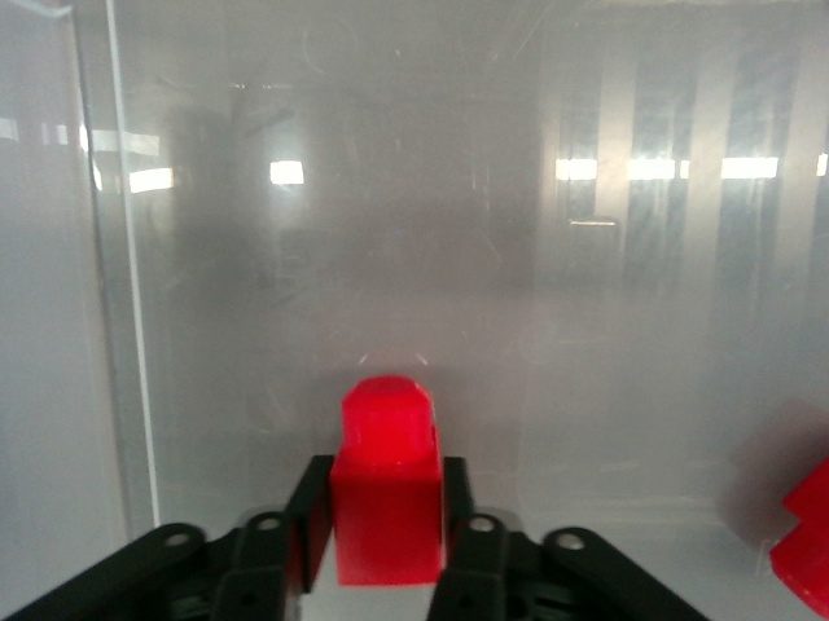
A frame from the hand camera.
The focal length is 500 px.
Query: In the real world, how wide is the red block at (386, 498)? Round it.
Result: 0.03 m
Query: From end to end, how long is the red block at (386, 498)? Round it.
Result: 0.06 m
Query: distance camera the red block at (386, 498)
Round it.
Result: 0.14 m
